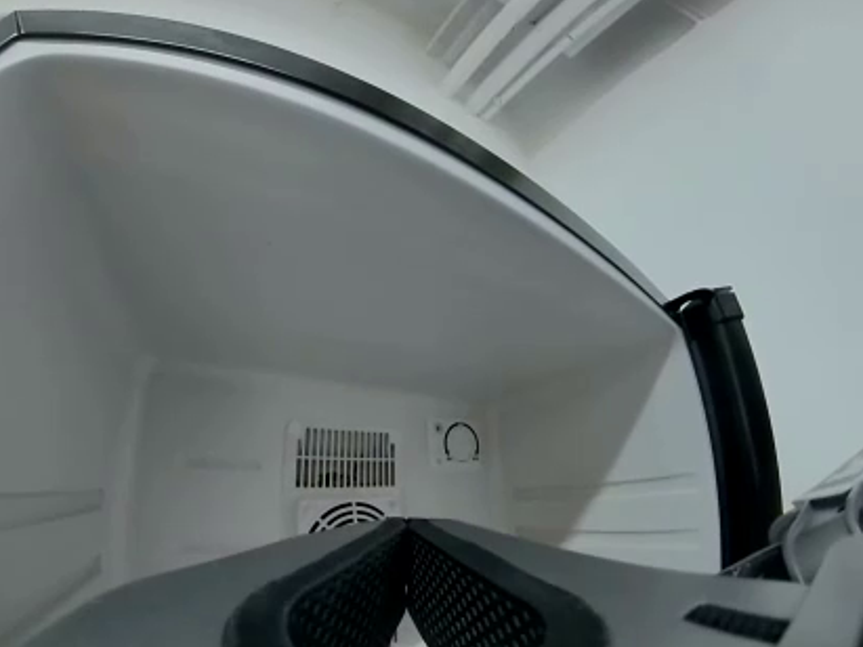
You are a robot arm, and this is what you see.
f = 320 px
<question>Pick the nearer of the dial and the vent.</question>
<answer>vent</answer>
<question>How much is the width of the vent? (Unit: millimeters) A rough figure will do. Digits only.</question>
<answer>48</answer>
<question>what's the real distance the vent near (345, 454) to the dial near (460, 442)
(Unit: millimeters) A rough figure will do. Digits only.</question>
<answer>123</answer>
